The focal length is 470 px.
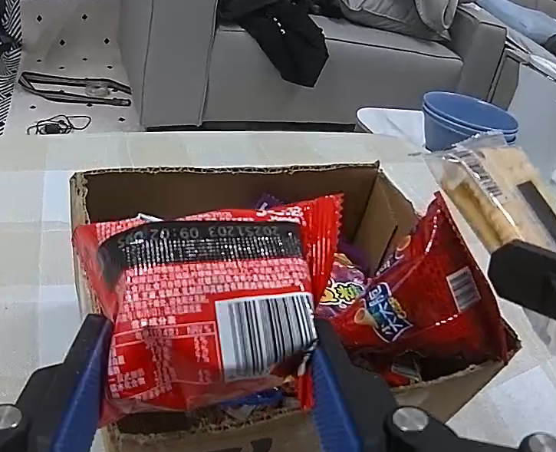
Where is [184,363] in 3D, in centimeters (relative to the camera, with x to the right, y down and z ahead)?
(-2.3, 3.5, 11.6)

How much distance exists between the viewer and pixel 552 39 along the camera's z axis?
244.5cm

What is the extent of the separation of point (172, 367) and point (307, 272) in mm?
46

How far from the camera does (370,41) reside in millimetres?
1957

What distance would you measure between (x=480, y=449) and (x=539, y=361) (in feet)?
1.274

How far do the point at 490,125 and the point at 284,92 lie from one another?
1.115 metres

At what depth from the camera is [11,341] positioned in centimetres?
31.5

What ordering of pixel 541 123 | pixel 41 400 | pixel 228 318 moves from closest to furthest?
pixel 41 400, pixel 228 318, pixel 541 123

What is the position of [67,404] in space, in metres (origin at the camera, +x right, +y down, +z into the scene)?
(-0.039, 0.034, 0.080)

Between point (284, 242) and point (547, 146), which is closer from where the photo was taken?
point (284, 242)

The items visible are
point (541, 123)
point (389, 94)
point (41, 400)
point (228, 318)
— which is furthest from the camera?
point (389, 94)

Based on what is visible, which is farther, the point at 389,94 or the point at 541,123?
the point at 389,94

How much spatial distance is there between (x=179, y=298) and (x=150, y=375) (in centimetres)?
2.2

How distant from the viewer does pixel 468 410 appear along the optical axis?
0.330m

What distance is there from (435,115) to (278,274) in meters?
0.821

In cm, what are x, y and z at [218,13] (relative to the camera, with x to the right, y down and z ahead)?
(-19.9, -77.1, 161.0)

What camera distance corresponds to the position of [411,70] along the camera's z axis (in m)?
2.066

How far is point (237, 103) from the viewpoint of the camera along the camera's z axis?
6.038ft

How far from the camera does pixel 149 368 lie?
0.114 meters

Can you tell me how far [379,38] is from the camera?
6.682ft

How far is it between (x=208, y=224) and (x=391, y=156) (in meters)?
0.543

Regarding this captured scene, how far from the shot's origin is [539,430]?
32.5cm
